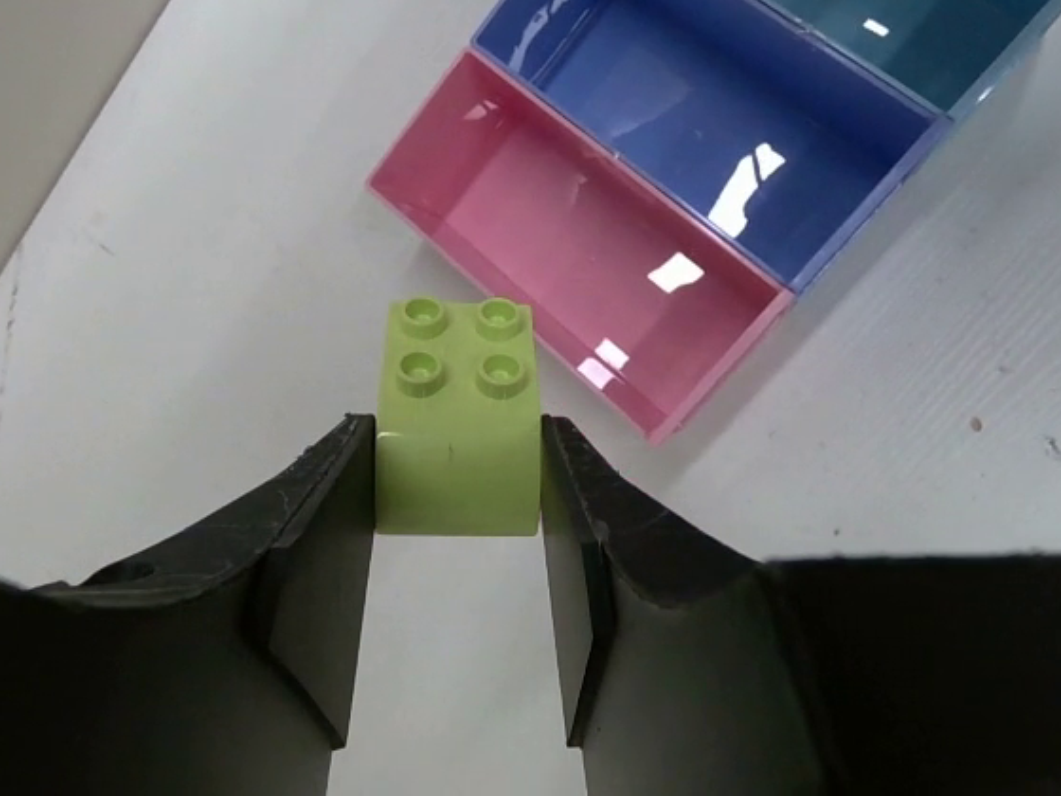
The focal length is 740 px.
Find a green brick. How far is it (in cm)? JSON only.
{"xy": [461, 412], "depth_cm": 14.1}
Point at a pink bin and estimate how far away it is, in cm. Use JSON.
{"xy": [645, 302], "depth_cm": 34.4}
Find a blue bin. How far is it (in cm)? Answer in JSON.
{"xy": [758, 124], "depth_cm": 32.9}
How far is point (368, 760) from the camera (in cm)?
39.1
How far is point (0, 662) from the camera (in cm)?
3.9
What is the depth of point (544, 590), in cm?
36.0
